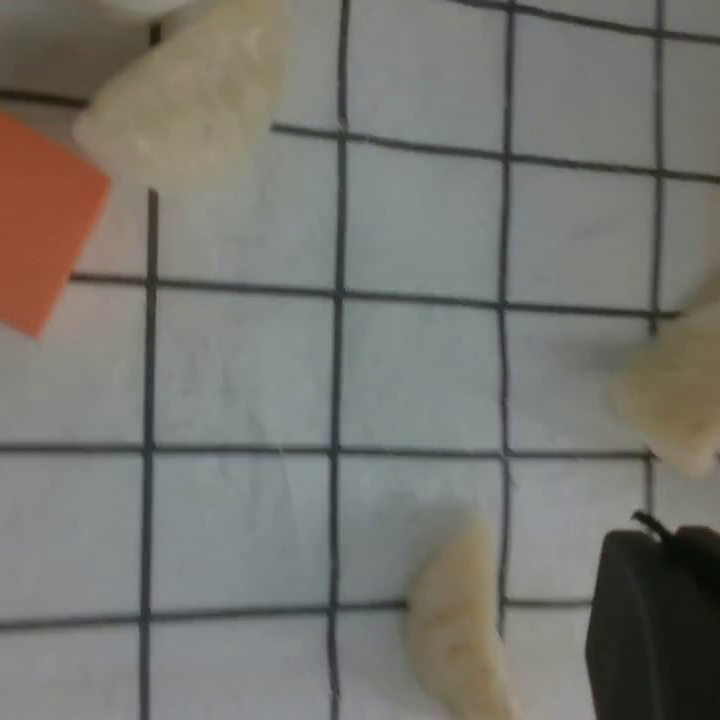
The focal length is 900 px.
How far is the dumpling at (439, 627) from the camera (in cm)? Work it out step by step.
Real span ≈ 2.5 cm
Edge pixels: (405, 632), (497, 619)
Span in pixels = √((497 − 405)² + (632 − 619)²) = 93 px
Distance = focal length × real span / span in pixels = 900 × 2.5 / 93 = 24.2 cm
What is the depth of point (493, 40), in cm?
25.3
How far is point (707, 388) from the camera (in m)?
0.26
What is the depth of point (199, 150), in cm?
22.4
